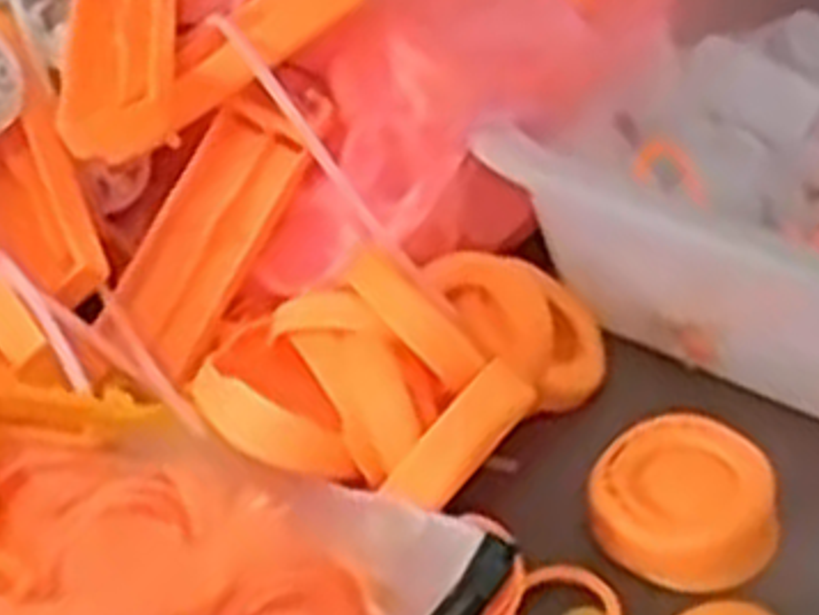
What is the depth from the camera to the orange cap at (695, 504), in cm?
52.0
